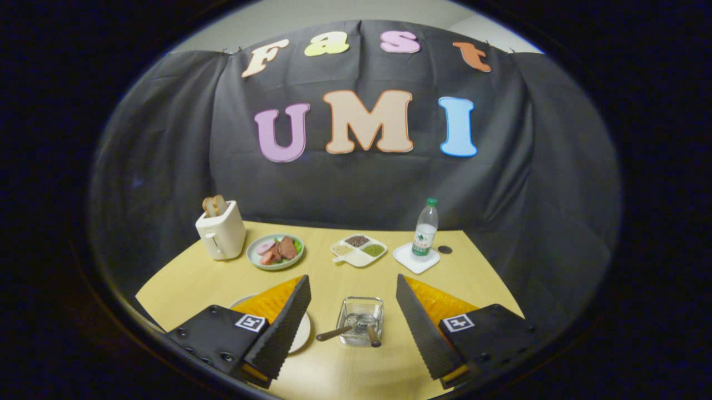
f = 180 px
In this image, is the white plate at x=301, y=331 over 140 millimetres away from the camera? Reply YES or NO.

YES

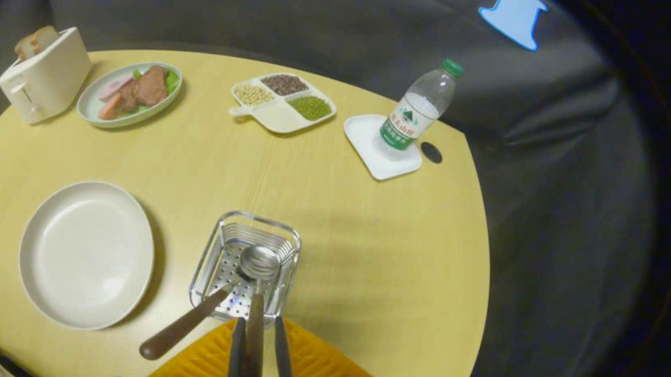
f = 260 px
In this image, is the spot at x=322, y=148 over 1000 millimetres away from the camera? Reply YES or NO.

NO

